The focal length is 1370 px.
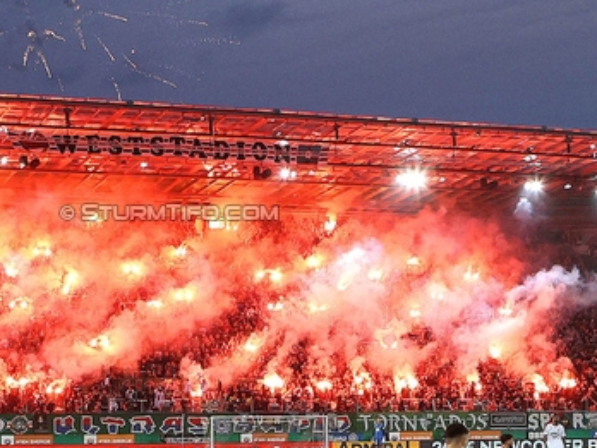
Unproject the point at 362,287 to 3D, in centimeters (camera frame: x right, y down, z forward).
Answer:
(331, 332, 7252)

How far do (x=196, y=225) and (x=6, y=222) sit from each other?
10.2m

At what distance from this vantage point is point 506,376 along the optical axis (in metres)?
71.1

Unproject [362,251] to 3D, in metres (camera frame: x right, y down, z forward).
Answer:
(3.36, 1.45, 73.64)

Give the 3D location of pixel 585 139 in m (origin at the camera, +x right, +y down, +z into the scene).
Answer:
(12.42, -3.66, 61.20)

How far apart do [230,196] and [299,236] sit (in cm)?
497

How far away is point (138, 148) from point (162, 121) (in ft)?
6.76

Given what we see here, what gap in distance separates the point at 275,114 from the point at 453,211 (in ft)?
74.2

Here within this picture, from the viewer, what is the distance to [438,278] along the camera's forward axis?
243ft

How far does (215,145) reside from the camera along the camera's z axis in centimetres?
5696

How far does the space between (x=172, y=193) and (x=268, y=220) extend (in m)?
5.88

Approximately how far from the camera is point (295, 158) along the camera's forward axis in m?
59.6

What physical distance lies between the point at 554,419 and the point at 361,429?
9.43 m

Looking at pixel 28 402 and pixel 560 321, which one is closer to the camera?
pixel 28 402

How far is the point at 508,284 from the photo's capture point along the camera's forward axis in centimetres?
7463

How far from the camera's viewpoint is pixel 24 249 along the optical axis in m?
67.9

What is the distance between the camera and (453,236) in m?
75.9

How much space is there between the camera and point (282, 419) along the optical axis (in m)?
57.4

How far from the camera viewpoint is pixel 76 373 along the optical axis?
66035mm
